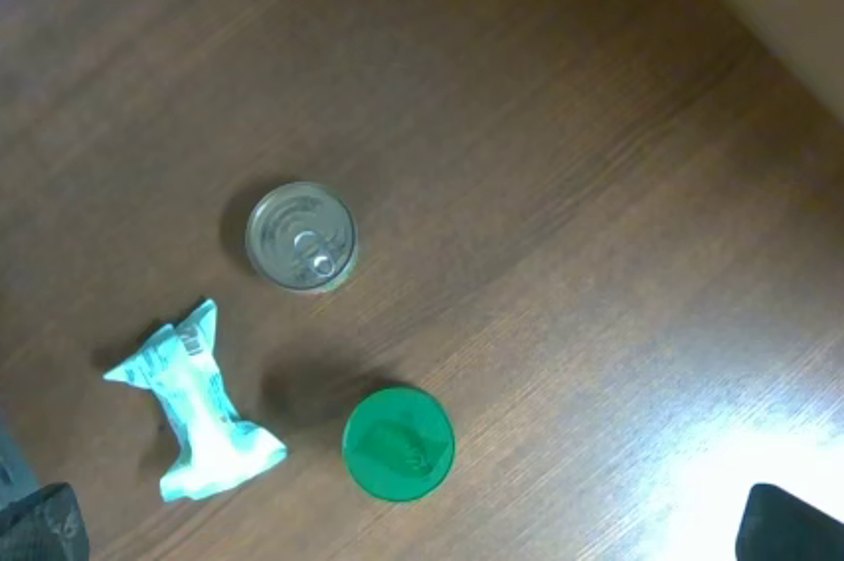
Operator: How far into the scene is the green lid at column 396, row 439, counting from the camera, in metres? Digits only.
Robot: 0.370
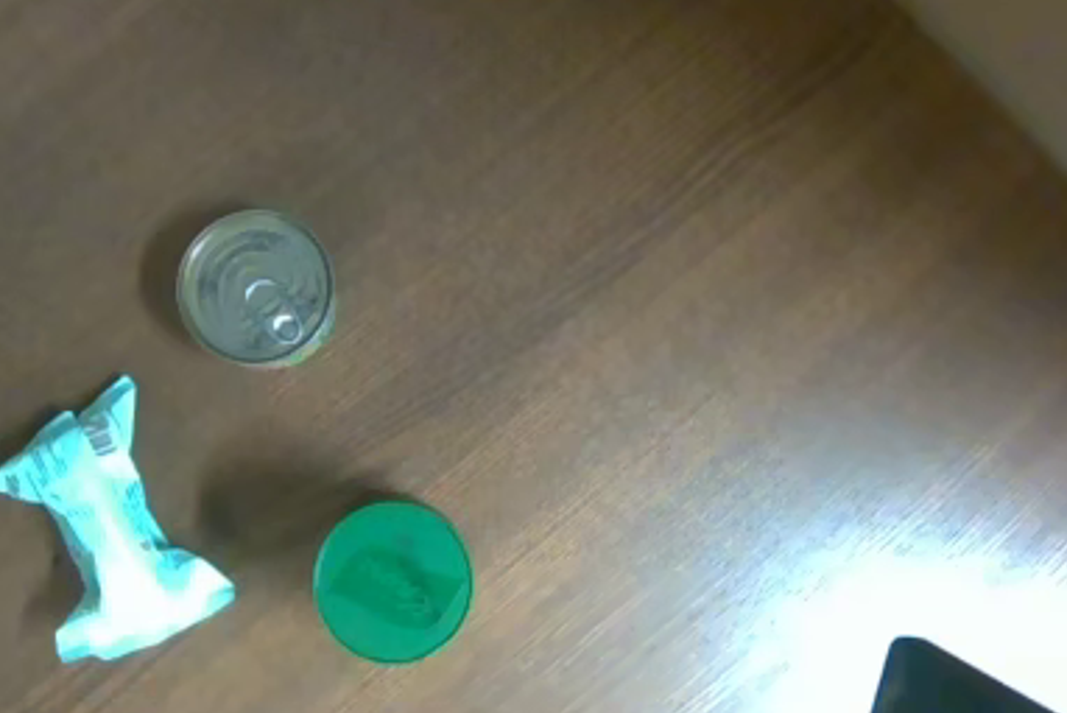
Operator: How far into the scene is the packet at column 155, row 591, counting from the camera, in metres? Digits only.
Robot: 0.412
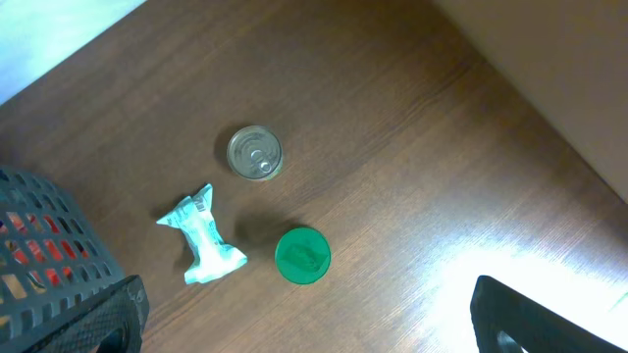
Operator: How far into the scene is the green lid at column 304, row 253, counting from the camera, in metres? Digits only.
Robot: 0.370
